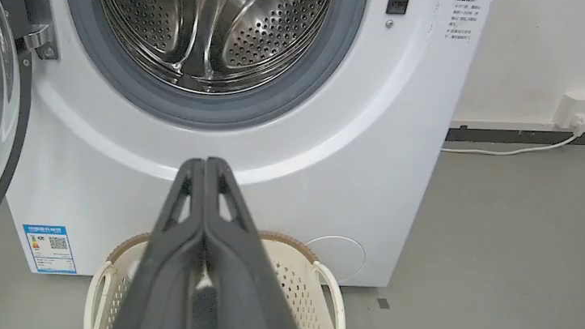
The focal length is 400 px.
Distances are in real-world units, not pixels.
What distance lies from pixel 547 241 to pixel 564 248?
0.031m

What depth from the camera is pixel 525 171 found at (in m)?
1.128

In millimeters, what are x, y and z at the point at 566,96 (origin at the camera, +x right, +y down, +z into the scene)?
(728, -186, 1181)

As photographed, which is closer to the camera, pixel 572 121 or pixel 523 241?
pixel 523 241

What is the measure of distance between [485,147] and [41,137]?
111.9 centimetres

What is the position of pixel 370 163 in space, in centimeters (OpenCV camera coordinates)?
(10.0, -0.2, 55.6)

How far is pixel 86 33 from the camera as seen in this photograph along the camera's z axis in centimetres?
42.6

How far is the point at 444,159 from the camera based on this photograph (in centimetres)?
112.9

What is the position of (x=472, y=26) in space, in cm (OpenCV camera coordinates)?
(19.5, -15.3, 46.8)

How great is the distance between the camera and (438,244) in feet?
2.828

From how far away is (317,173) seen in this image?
0.555 metres

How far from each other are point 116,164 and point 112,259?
131 mm

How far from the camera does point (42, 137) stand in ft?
1.541

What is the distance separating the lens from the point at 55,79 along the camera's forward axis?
0.448 meters

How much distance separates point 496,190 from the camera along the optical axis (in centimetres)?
104.6

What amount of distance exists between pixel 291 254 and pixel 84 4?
434 millimetres

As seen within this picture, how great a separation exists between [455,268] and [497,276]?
0.244ft

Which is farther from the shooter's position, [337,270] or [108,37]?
[337,270]

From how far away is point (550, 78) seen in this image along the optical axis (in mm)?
1147

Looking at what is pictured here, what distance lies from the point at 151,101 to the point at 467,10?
1.245 ft

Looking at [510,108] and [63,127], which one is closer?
[63,127]

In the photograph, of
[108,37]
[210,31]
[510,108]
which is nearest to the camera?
[108,37]

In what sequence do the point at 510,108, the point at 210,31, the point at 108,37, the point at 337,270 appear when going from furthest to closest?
the point at 510,108 > the point at 210,31 > the point at 337,270 > the point at 108,37
